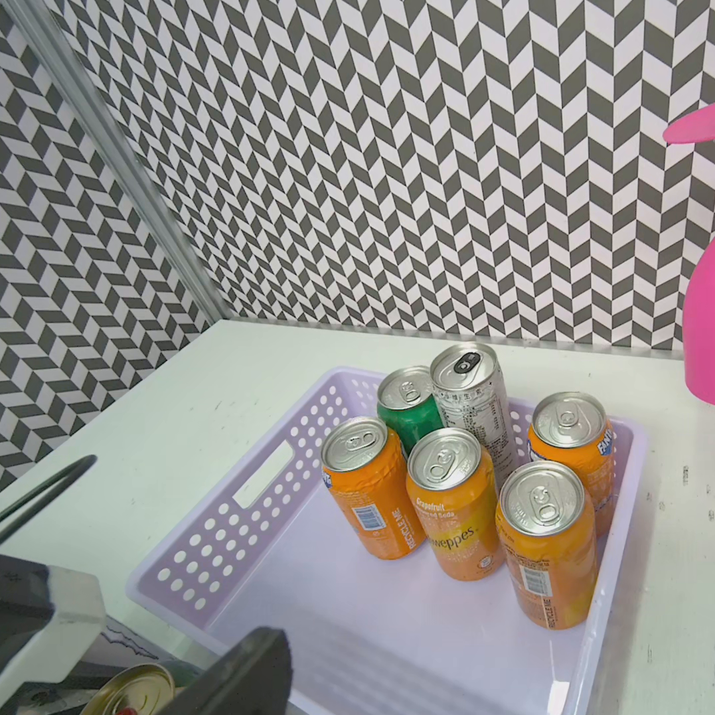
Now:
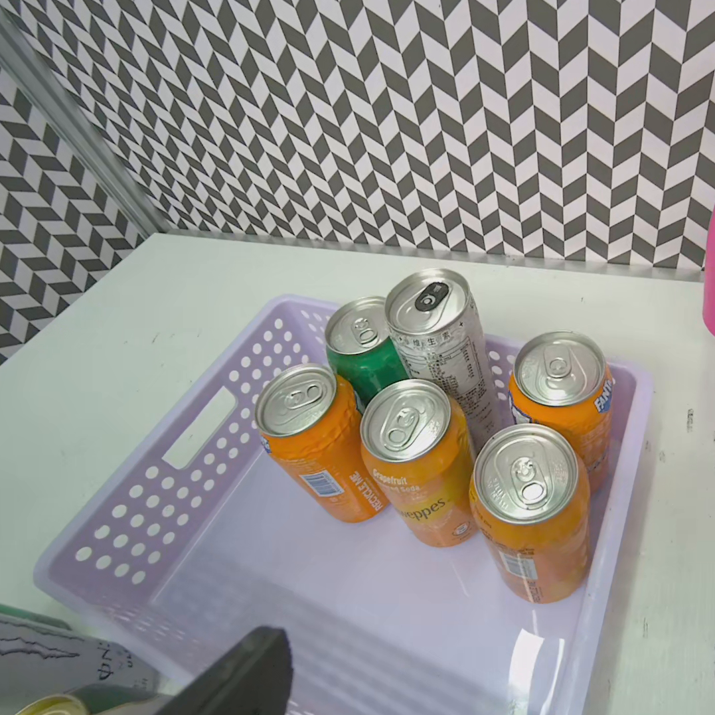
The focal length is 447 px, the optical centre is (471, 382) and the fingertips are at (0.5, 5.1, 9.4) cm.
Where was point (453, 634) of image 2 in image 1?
[476, 659]
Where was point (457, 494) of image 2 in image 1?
[483, 525]
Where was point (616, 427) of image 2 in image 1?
[616, 475]
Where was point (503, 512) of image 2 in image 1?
[524, 528]
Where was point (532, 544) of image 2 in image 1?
[547, 556]
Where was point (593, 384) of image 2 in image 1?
[596, 431]
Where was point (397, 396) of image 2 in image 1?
[437, 440]
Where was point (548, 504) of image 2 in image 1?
[560, 521]
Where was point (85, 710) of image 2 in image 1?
[171, 682]
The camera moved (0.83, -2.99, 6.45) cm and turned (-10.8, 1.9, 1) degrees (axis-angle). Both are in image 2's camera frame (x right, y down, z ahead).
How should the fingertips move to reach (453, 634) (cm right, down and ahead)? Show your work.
Match in image 1: (476, 659)
Lens distortion: small
Corrected for the turn = (476, 659) rotated by (10.8, -1.9, -1) degrees = (465, 553)
Parallax in y = 553 - 634 = -81 px
Pixels from centre = 553 - 382 = 171 px
Depth = (focal length * move down - pixels from centre * move ahead) / parallax = (447 * (-2.99) - 171 * 6.45) / (-81) = (-1336.53 - 1102.95) / (-81) = -2439.48 / (-81) = 30.1 cm
Right of the camera ≈ -1.3 cm
Down from the camera ≈ 15.9 cm
Offset = (right, down, depth) - fingertips = (-1.3, 15.9, 30.1) - (0.5, 5.1, 9.4) = (-1.8, 10.8, 20.7) cm
Between the fingers? no
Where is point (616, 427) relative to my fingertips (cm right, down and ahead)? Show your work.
Match in image 1: (616, 475)
Lens distortion: small, but non-square pixels can throw off triangulation
Estimated depth ≈ 30.8 cm
Right of the camera ≈ 9.9 cm
Down from the camera ≈ 2.9 cm
Offset = (right, down, depth) - fingertips = (9.9, 2.9, 30.8) - (0.5, 5.1, 9.4) = (9.4, -2.2, 21.4) cm
Between the fingers? no
